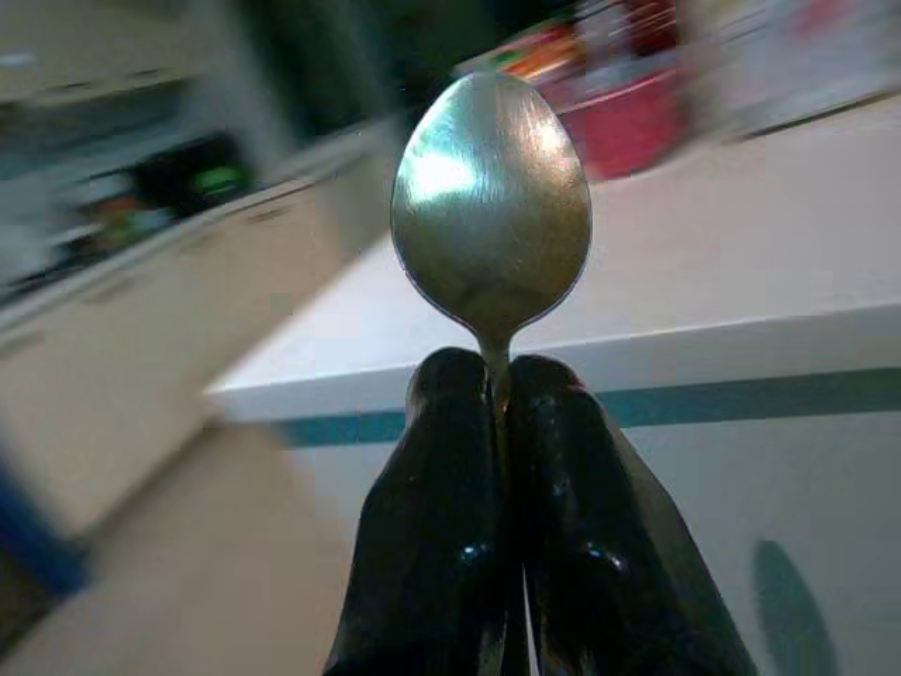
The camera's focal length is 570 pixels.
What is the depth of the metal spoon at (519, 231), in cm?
11.3
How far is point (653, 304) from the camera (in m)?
0.294
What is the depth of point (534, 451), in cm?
7.0
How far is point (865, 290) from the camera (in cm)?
23.9
